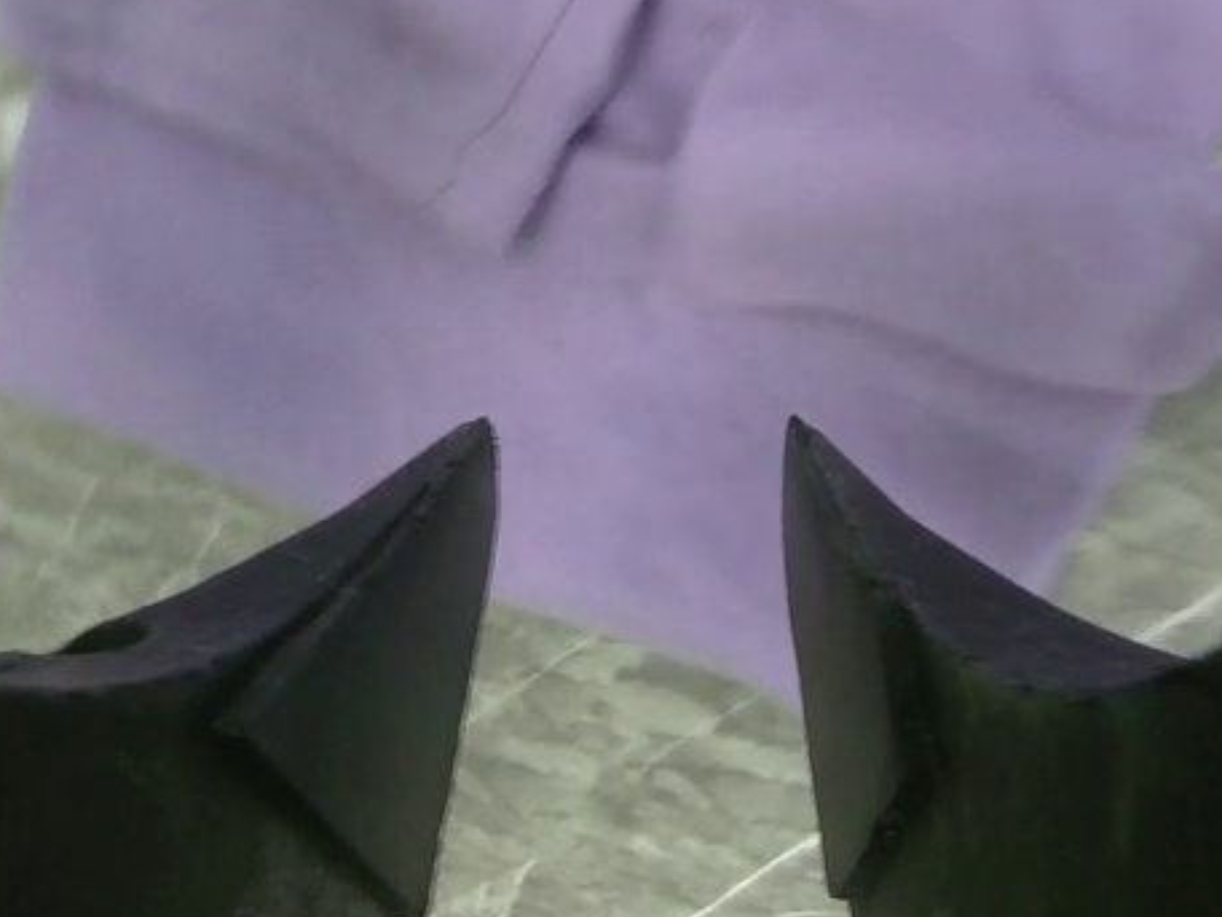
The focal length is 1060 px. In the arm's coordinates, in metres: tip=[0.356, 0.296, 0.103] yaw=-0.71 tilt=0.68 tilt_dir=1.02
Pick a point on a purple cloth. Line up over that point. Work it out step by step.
Purple cloth: pixel (636, 73)
Spot straight below the gripper: (701, 328)
Offset right in the picture: about -0.014 m
Offset up in the picture: about 0.054 m
Picture right, in the arm's axes = (cos(yaw), sin(yaw)) = (cos(-0.71), sin(-0.71)) = (0.758, -0.652)
Picture up, in the arm's axes = (-sin(yaw), cos(yaw)) = (0.652, 0.758)
Move = offset right * picture right + offset up * picture up = -0.014 * (0.758, -0.652) + 0.054 * (0.652, 0.758) = (0.025, 0.050) m
Goal = tip + move = (0.356, 0.296) + (0.025, 0.050) = (0.381, 0.346) m
Length of the move = sqrt(0.025^2 + 0.050^2) = 0.056 m
Lined up before moving (within 0.02 m)? 0.056 >= 0.02, so no
